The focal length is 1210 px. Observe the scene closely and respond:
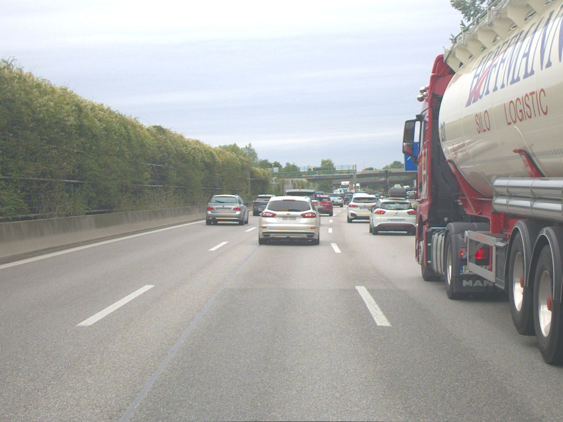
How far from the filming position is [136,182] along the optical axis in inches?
1905

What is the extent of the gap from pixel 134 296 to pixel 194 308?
1949 mm

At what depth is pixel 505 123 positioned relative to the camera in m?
13.3

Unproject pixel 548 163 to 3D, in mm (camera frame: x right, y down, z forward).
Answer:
(2637, -466, 11870)

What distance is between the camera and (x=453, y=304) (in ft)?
55.2

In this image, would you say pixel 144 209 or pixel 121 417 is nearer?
pixel 121 417

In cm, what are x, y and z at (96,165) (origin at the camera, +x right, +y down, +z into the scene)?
(-613, -149, 4004)

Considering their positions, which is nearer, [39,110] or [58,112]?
[39,110]

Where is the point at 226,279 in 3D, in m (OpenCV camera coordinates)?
(-0.96, 1.19, 21.24)

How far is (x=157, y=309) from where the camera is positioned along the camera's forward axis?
15514mm

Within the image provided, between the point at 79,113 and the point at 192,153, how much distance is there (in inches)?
1194

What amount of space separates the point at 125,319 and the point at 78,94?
25.3 meters

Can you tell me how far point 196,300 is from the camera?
17.0m

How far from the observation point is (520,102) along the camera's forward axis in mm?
12248

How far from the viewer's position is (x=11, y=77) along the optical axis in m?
29.6

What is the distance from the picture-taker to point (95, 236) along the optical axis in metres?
36.3

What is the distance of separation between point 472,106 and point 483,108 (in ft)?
3.90

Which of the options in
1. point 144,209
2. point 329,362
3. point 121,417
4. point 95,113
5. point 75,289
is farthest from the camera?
point 144,209

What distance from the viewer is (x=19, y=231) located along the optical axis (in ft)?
92.1

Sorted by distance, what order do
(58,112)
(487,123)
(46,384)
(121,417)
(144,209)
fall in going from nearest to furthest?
(121,417) → (46,384) → (487,123) → (58,112) → (144,209)

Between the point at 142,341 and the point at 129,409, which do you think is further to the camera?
the point at 142,341

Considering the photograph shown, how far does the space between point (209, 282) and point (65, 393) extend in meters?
11.0

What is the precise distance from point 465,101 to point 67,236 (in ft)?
60.8
